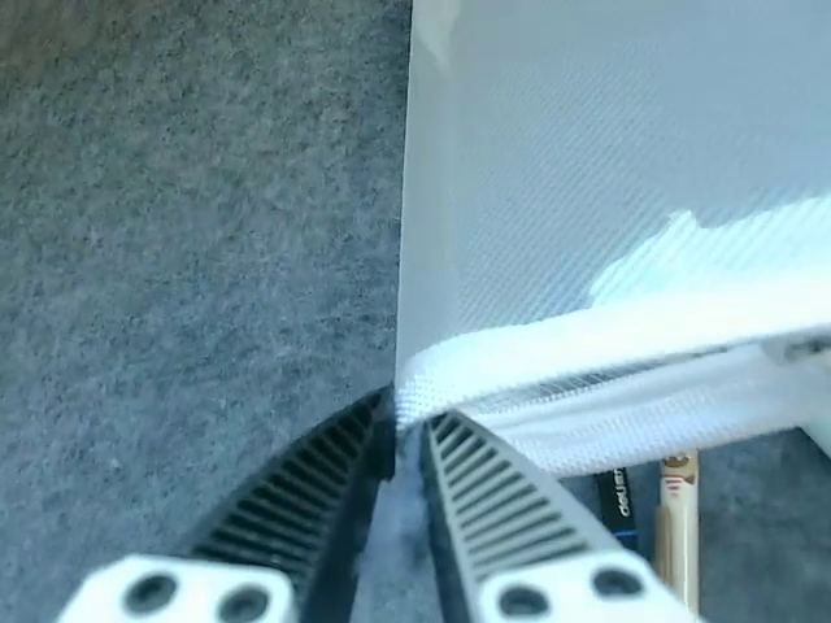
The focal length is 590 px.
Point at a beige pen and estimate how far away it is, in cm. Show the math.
Position in the image: (677, 528)
Opposite edges: (656, 532), (697, 532)
Span in the image = 697 − 656 = 41 px
True span ≈ 1.2 cm
Distance from the camera = focal length × true span ÷ span in the image = 590 × 1.2 ÷ 41 = 17.3 cm
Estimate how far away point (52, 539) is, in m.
0.26
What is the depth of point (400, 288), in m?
0.23
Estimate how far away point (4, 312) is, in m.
0.29
